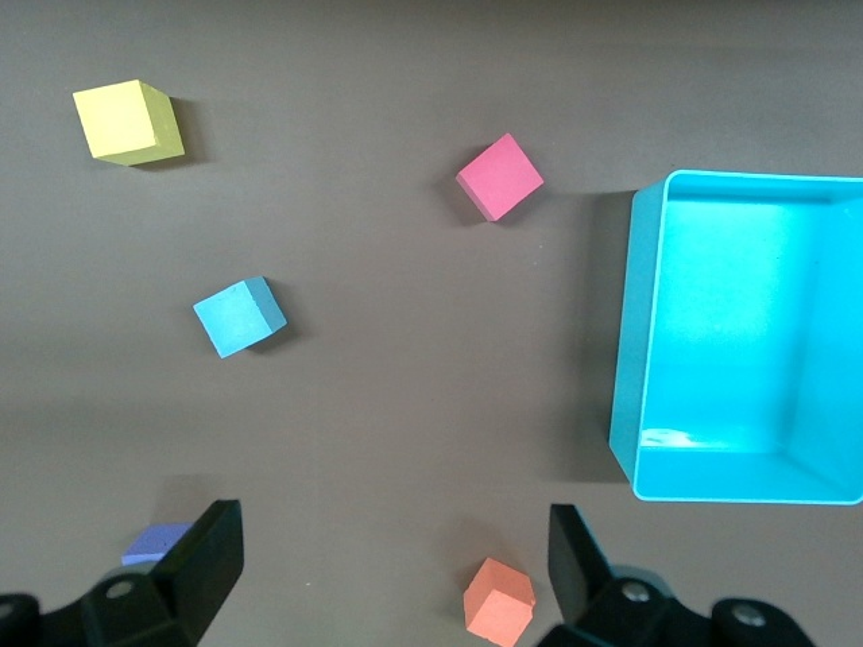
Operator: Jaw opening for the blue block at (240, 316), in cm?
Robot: 7.6 centimetres
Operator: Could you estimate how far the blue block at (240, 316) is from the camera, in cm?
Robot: 52.2 centimetres
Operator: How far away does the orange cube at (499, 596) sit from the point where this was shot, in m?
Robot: 0.580 metres
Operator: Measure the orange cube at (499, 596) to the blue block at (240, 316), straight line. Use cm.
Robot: 41.5 centimetres
